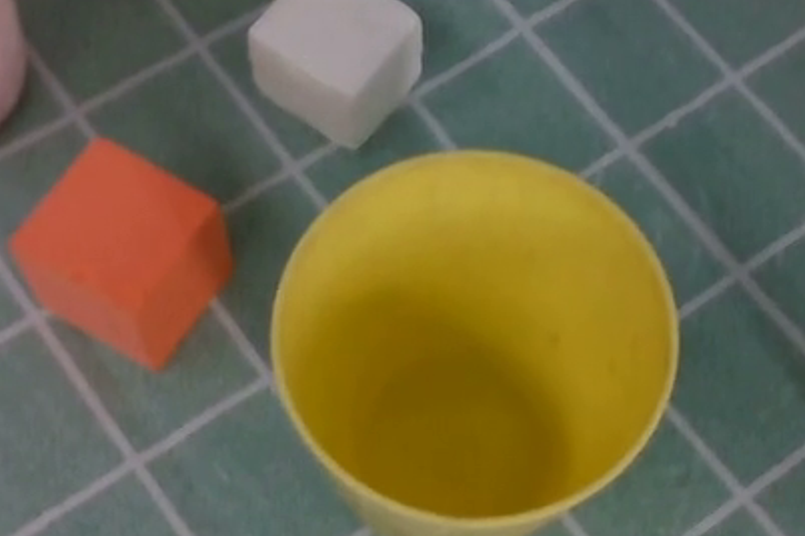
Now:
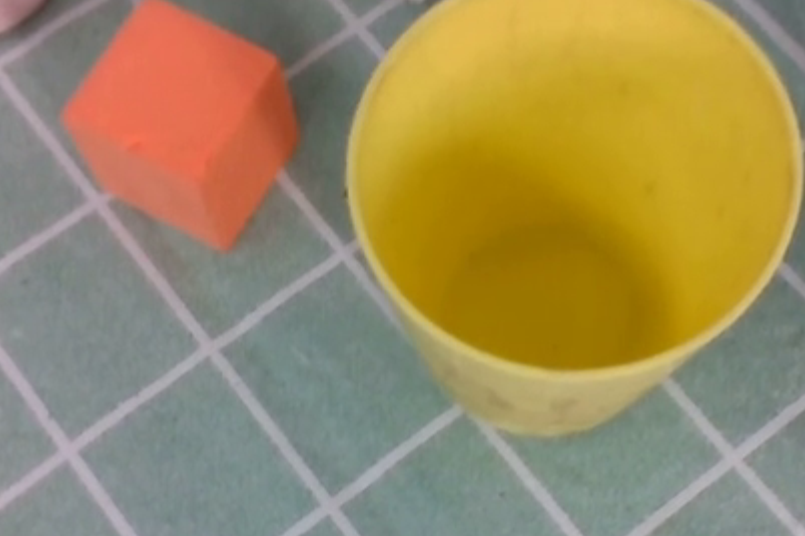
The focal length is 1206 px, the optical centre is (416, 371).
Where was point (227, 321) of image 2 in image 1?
[153, 436]
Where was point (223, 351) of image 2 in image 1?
[148, 465]
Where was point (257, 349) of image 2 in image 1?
[181, 464]
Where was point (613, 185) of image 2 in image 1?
[520, 332]
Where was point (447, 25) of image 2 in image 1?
[371, 194]
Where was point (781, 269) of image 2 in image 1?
[669, 417]
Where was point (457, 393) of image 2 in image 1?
[367, 519]
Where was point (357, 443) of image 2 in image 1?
out of view
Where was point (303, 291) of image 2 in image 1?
[229, 411]
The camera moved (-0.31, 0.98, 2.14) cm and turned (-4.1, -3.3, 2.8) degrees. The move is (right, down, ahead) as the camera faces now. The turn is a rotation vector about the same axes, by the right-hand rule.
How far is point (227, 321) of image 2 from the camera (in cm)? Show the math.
In image 1: (153, 436)
Lens distortion: small
Corrected for the turn = (153, 436) rotated by (4.1, 3.3, -2.8) degrees = (227, 360)
Parallax in y = 360 - 321 = 39 px
Pixels from centre = 360 - 371 = -11 px
Depth = (focal length · move down - pixels from centre · move ahead) / parallax = (1206 · 0.98 - (-11) · 2.14) / 39 = (1181.88 - (-23.54)) / 39 = 1205.42 / 39 = 30.9 cm
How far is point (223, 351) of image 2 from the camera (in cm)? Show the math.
In image 1: (148, 465)
Lens distortion: small
Corrected for the turn = (148, 465) rotated by (4.1, 3.3, -2.8) degrees = (224, 389)
Parallax in y = 389 - 351 = 38 px
Pixels from centre = 389 - 371 = 18 px
Depth = (focal length · move down - pixels from centre · move ahead) / parallax = (1206 · 0.98 - 18 · 2.14) / 38 = (1181.88 - 38.52) / 38 = 1143.36 / 38 = 30.1 cm
